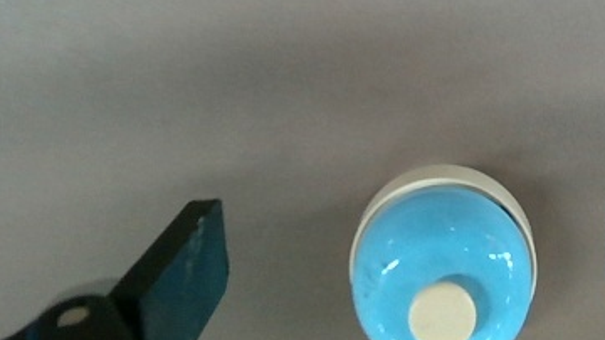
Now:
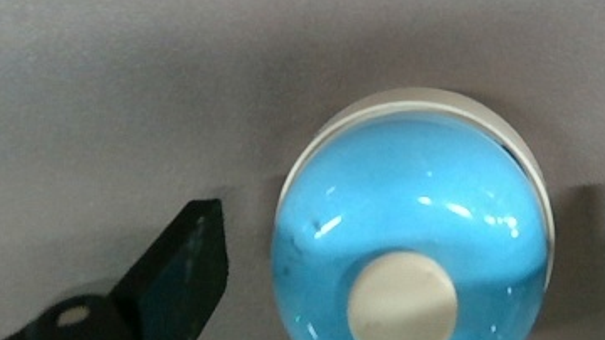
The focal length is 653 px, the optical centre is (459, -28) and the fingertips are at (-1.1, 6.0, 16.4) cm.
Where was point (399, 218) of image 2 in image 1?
[437, 260]
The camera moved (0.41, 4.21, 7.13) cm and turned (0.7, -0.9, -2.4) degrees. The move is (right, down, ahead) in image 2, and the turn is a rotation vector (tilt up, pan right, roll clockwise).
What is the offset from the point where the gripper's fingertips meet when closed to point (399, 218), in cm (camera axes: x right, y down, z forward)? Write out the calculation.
In image 1: (437, 260)
Lens distortion: too large to triangulate
Depth ≈ 12.1 cm
Right of the camera = (x - centre x) · depth / focal length = (399 - 459) · 12.1 / 653 = -1.1 cm
Down from the camera = (y - centre y) · depth / focal length = (218 - (-28)) · 12.1 / 653 = 4.6 cm
From the fingertips = (right, down, depth) - fingertips = (-1.1, 4.6, 12.1) - (-1.1, 6.0, 16.4) = (0.0, -1.4, -4.3) cm
Between the fingers? no
